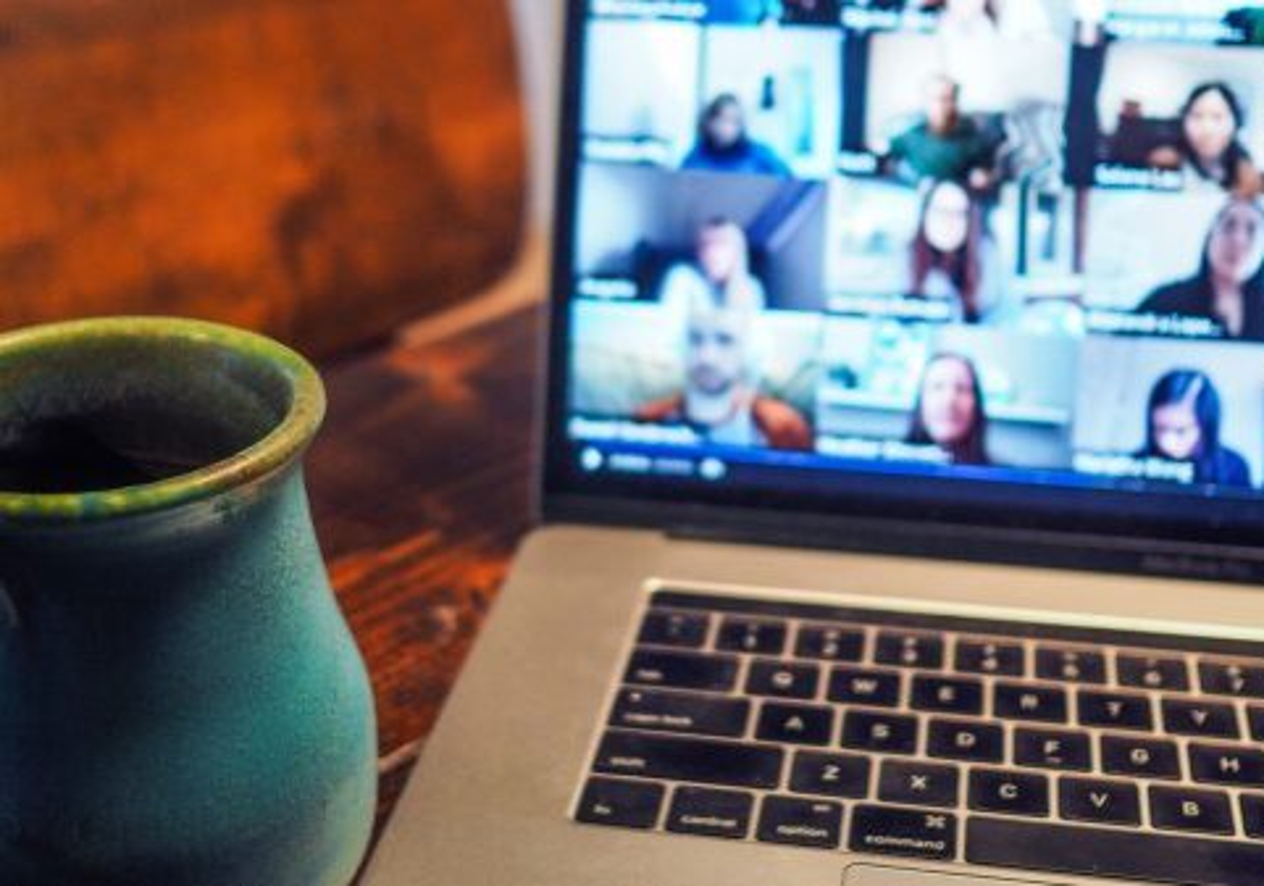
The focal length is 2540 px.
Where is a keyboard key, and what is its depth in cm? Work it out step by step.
Location: (689, 761)
Edges: (597, 753), (779, 769)
Size in pixels = √((779 - 597)² + (769 - 753)²) = 183 px
True size ≈ 3.8 cm
Distance from the camera = focal length × true size / size in pixels = 2540 × 3.8 / 183 = 52.7 cm
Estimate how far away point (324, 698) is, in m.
0.47
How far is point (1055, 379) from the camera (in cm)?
59.4
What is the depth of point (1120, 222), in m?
0.59
